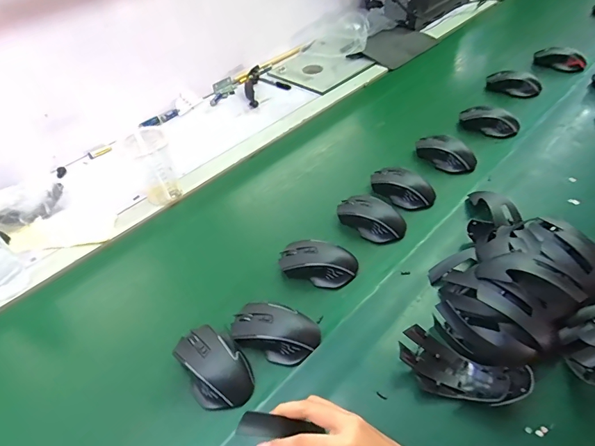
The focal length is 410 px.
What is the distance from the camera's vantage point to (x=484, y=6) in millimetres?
1388

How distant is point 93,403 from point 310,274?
0.540m

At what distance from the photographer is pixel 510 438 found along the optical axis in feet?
1.478

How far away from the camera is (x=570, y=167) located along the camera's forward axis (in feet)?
2.601

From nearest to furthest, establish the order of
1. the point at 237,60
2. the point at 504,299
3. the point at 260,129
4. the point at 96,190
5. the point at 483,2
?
the point at 504,299, the point at 96,190, the point at 260,129, the point at 237,60, the point at 483,2

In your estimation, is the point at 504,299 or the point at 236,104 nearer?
the point at 504,299

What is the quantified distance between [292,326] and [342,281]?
0.120 meters

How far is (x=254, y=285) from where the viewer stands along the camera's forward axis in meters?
0.841

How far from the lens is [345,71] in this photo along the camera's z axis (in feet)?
3.458

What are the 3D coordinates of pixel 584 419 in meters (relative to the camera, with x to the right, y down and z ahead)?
(0.313, 0.215, 0.444)

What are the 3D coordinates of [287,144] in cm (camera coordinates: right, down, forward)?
(-2.1, -16.6, 85.5)

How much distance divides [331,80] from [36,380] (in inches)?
35.62

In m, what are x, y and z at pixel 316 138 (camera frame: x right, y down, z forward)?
(0.040, -0.178, 0.859)

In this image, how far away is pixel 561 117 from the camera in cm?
84.6

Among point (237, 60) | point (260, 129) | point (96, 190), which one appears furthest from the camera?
point (237, 60)

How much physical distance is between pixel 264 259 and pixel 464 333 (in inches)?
17.02

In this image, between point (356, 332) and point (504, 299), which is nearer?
point (504, 299)

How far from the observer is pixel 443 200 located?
0.764 metres

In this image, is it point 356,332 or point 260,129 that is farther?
point 260,129

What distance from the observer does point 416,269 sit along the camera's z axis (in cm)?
60.6

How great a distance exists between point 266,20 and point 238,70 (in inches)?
5.84

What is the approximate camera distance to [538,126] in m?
0.832

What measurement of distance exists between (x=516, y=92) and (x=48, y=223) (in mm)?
1048
